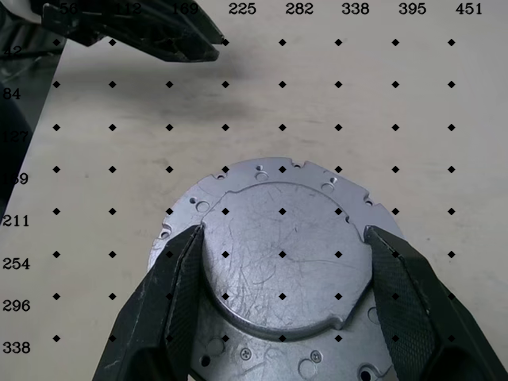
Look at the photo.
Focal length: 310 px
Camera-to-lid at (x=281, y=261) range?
~9.6 cm
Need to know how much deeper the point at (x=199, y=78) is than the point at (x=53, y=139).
~4.3 cm
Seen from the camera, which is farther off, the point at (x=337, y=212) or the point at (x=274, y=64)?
The point at (x=274, y=64)
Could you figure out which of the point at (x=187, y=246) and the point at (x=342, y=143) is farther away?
The point at (x=342, y=143)
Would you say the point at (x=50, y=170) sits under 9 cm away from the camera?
No
